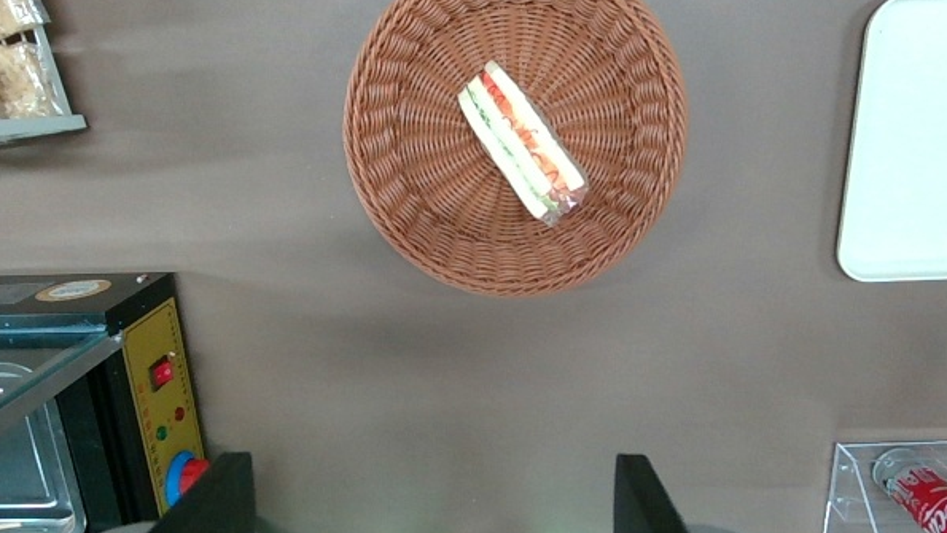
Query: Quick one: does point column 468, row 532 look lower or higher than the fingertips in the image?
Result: Lower.
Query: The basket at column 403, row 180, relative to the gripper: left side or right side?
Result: Left.
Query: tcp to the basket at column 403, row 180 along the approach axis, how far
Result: 434 millimeters.
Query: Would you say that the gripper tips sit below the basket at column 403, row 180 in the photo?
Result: Yes.
